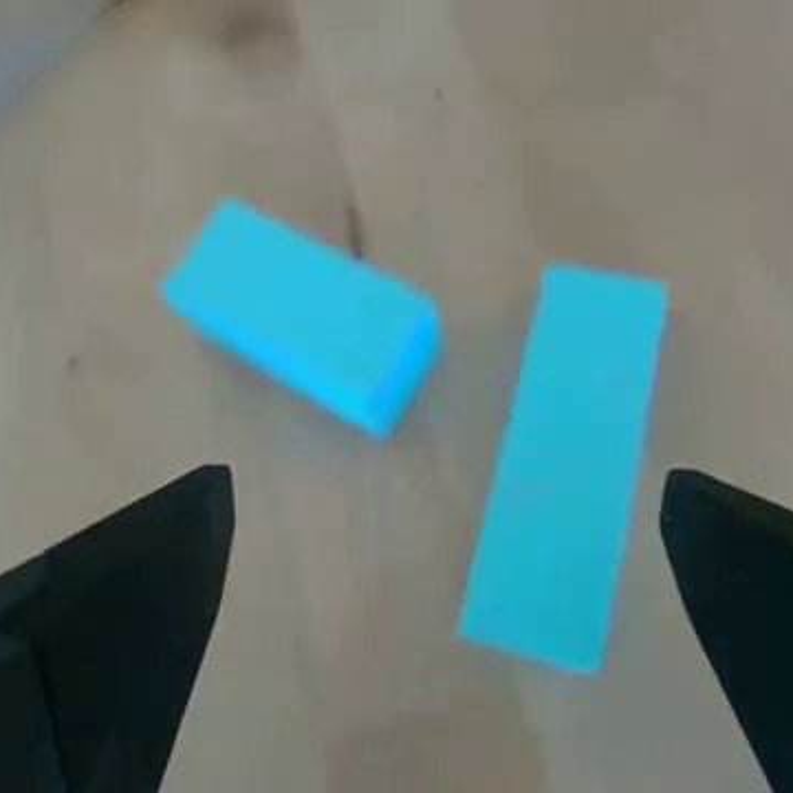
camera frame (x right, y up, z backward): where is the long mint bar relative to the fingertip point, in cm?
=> (3.4, 0.1, -5.7)
